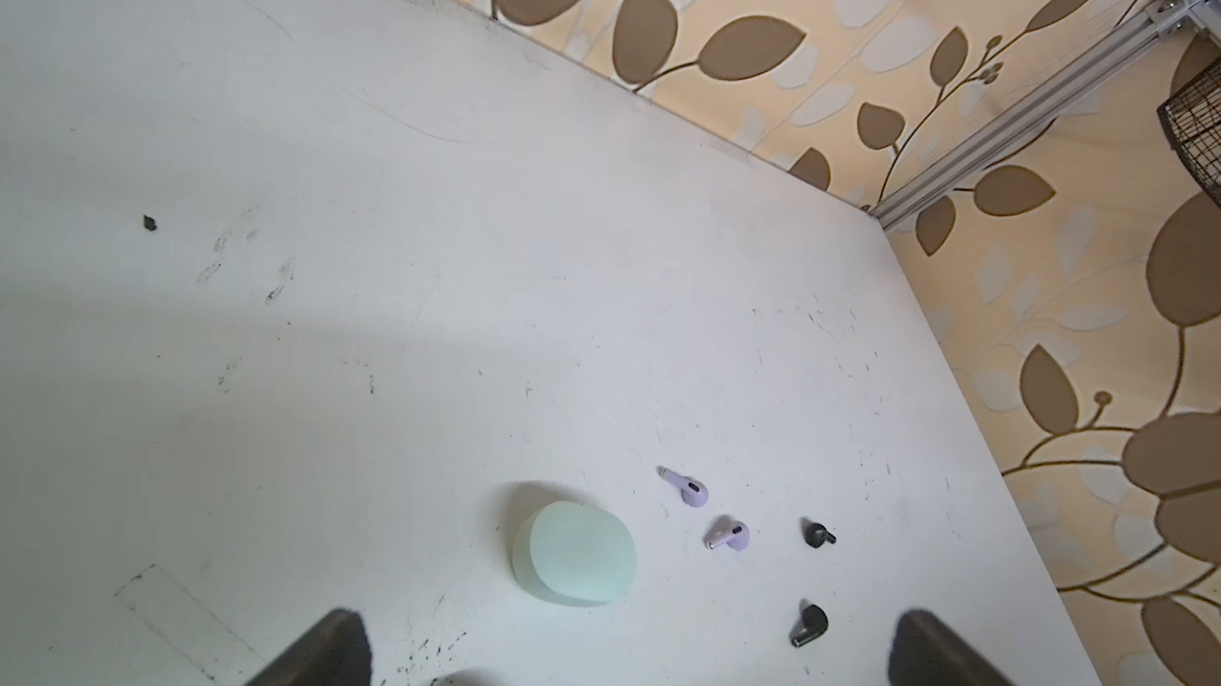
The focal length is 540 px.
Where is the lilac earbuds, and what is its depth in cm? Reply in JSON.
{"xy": [684, 486], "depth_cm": 32.7}
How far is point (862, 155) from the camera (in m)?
0.757
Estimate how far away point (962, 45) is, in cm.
62.9
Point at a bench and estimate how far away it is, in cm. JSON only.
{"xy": [283, 191], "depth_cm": 26.6}
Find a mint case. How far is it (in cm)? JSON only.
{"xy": [576, 551], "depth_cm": 25.0}
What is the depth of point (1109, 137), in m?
0.687
